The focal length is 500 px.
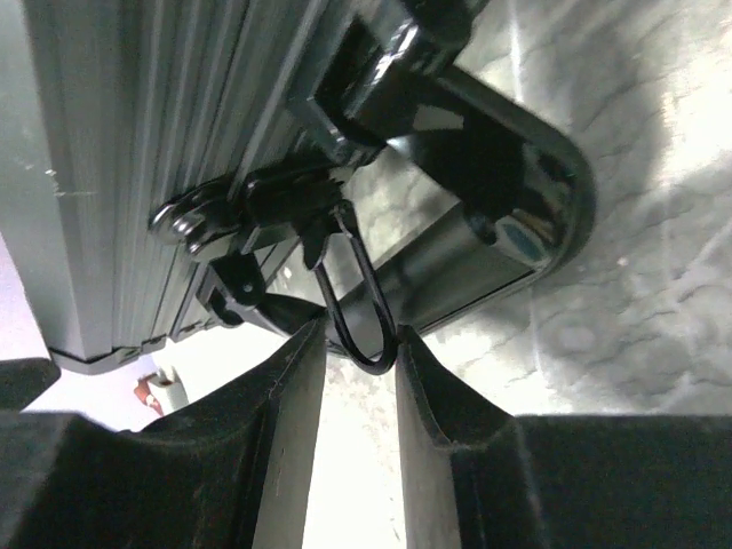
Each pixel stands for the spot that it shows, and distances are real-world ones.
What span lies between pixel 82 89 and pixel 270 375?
0.193 ft

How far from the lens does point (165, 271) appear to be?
156 millimetres

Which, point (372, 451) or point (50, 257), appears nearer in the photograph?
point (50, 257)

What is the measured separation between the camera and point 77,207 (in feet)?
0.32

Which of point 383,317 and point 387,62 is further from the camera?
point 383,317

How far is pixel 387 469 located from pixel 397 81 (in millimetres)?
197

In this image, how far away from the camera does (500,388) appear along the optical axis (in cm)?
15.2

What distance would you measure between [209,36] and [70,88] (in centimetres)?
2.1

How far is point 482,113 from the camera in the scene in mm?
83

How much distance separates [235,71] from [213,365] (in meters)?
0.38

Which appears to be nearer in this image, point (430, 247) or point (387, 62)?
point (387, 62)

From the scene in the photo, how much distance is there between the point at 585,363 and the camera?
0.407ft

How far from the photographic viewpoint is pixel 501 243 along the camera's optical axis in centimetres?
10.3

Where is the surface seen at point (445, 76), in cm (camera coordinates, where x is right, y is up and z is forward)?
(1.3, 3.2, 8.0)

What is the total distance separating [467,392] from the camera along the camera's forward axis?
0.09 metres

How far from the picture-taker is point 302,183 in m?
0.13

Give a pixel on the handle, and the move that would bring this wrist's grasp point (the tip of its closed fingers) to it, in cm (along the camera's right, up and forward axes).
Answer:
(507, 216), offset (3.0, 2.9, -5.2)

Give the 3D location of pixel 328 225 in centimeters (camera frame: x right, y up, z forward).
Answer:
(-1.1, 1.4, 14.7)
